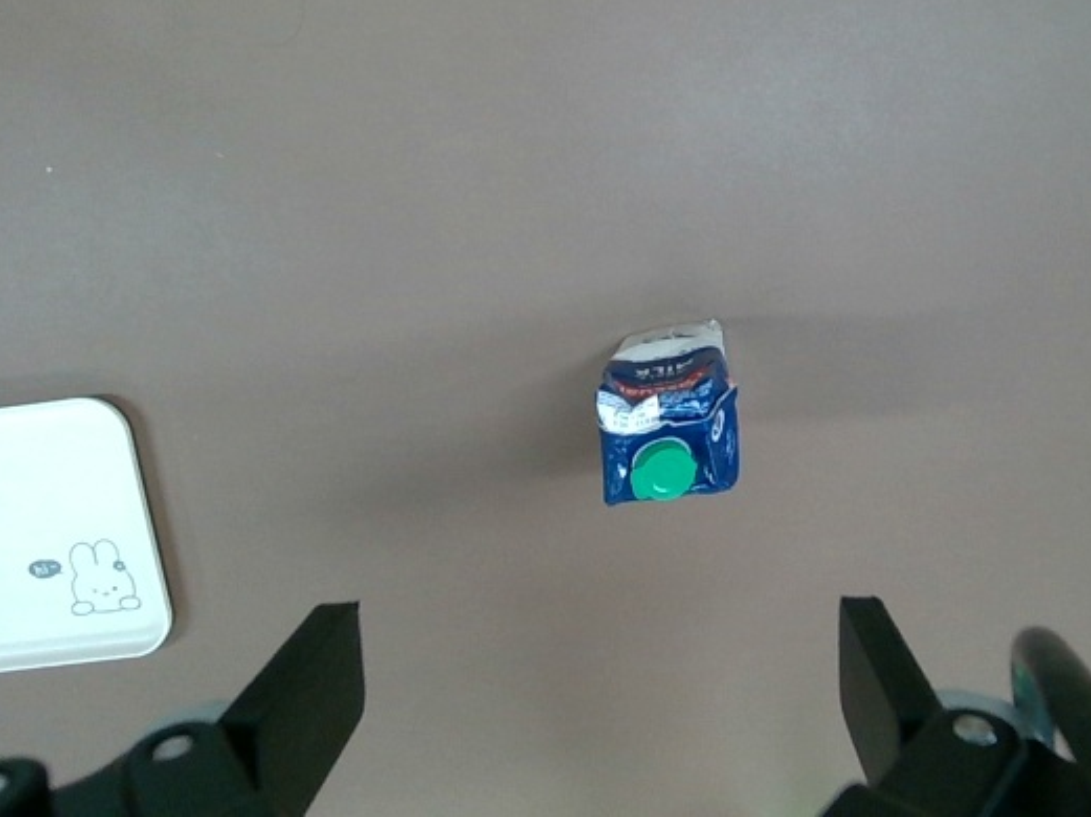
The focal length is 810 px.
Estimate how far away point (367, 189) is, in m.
0.61
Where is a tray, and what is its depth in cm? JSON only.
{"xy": [65, 484], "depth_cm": 64.7}
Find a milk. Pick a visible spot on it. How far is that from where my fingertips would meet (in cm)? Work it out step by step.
Where the fingertips would meet: pixel (600, 612), depth ≈ 16.4 cm
Milk: pixel (669, 430), depth ≈ 41.8 cm
Ahead = object depth − fingertip depth = 41.8 − 16.4 = 25.4 cm
Right of the fingertips ≈ 1.8 cm
Down from the fingertips ≈ -0.2 cm
Straight-line distance = √(ahead² + right² + down²) = √(25.4² + 1.8² + (-0.2)²) = 25.5 cm
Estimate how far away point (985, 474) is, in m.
0.62
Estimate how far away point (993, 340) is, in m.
0.60
